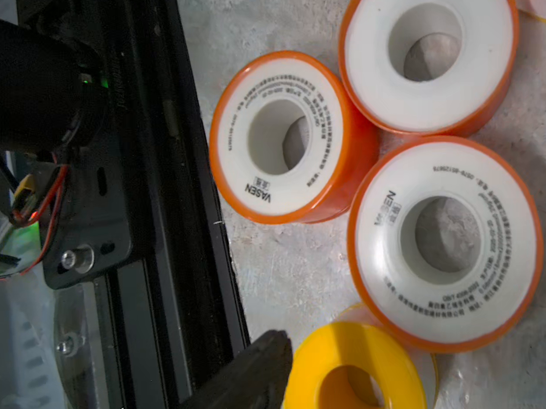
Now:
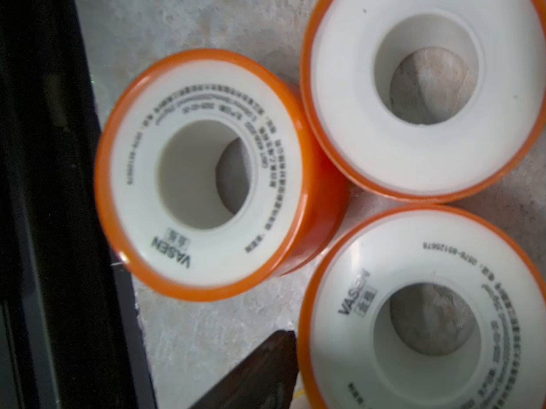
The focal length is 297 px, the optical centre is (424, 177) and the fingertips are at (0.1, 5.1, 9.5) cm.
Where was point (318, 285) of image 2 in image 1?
[359, 206]
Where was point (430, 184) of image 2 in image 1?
[433, 122]
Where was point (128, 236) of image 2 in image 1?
[230, 186]
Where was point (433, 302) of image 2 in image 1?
[448, 228]
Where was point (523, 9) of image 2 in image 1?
out of view
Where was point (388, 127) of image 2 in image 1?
[400, 86]
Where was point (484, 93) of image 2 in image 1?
[467, 51]
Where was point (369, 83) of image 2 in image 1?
[385, 57]
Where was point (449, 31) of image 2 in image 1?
[441, 17]
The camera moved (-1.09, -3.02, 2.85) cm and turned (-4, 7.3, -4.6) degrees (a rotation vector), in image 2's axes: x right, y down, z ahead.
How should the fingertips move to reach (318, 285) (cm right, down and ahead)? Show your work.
Match in image 1: (359, 206)
Lens distortion: small
Without the rotation = (359, 206) rotated by (4, -7.3, 4.6) degrees = (317, 179)
Disparity in y = 179 - 285 = -106 px
Pixels from centre = 179 - 177 = 2 px
Depth = (focal length * move down - pixels from centre * move ahead) / disparity = (297 * (-3.02) - 2 * 2.85) / (-106) = (-896.94 - 5.7) / (-106) = -902.64 / (-106) = 8.5 cm
Right of the camera ~ -3.0 cm
Down from the camera ~ 2.9 cm
From the fingertips = (right, down, depth) - fingertips = (-3.0, 2.9, 8.5) - (0.1, 5.1, 9.5) = (-3.1, -2.2, -1.0) cm
Between the fingers? no
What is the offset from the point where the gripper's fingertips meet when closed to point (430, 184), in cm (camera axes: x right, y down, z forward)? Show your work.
Match in image 1: (433, 122)
Lens distortion: small
Without the rotation = (433, 122) rotated by (4, -7.3, 4.6) degrees = (400, 99)
Disparity in y = 99 - 184 = -85 px
Pixels from centre = 99 - 177 = -78 px
Depth = (focal length * move down - pixels from centre * move ahead) / disparity = (297 * (-3.02) - (-78) * 2.85) / (-85) = (-896.94 - (-222.3)) / (-85) = -674.64 / (-85) = 7.9 cm
Right of the camera = (x - centre x) * depth / focal length = (430 - 424) * 7.9 / 297 = 0.2 cm
Down from the camera = (y - centre y) * depth / focal length = (184 - 177) * 7.9 / 297 = 0.2 cm
From the fingertips = (right, down, depth) - fingertips = (0.2, 0.2, 7.9) - (0.1, 5.1, 9.5) = (0.1, -4.9, -1.6) cm
Between the fingers? no
